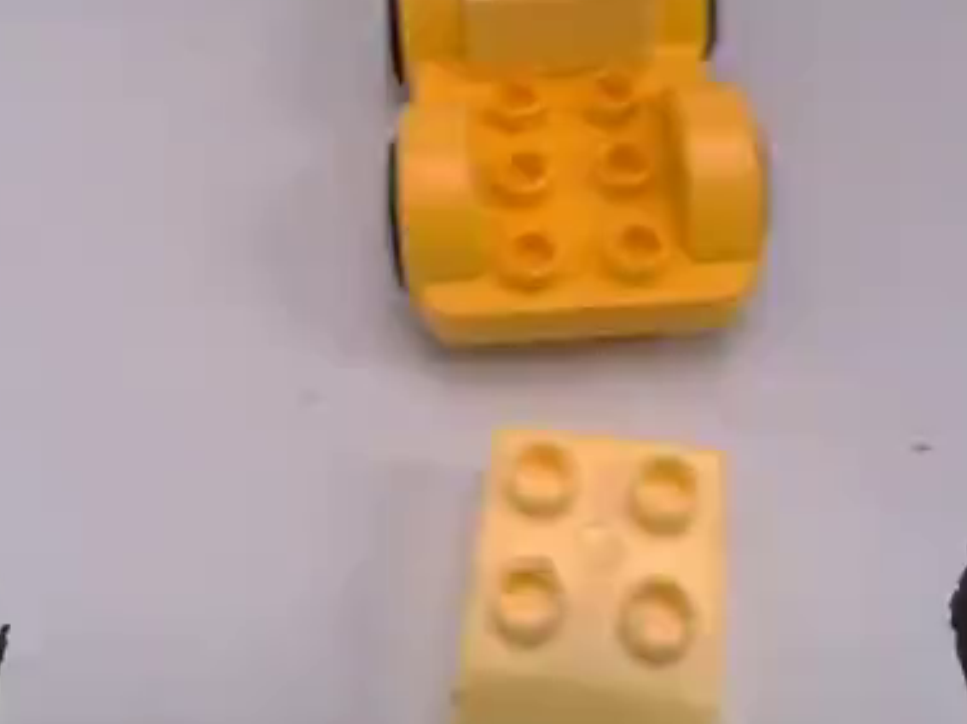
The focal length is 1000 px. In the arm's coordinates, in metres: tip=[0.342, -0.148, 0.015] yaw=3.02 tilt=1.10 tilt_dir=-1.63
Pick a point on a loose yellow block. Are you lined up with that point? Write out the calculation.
Loose yellow block: at (592, 638)
Spot straight below the gripper: (509, 680)
Gap right in the picture ≈ 0.010 m
Gap up in the picture ≈ 0.005 m
Picture right, in the arm's axes = (cos(yaw), sin(yaw)) = (cos(3.02), sin(3.02)) = (-0.993, 0.121)
Picture up, in the arm's axes = (-sin(yaw), cos(yaw)) = (-0.121, -0.993)
Move = gap right × picture right + gap up × picture up = 0.010 × (-0.993, 0.121) + 0.005 × (-0.121, -0.993) = (-0.011, -0.004) m
Target = tip + move = (0.342, -0.148) + (-0.011, -0.004) = (0.331, -0.152) m
Length of the move = √((-0.011)² + (-0.004)²) = 0.012 m
Lined up (within 0.02 m)? 0.012 < 0.02, so yes
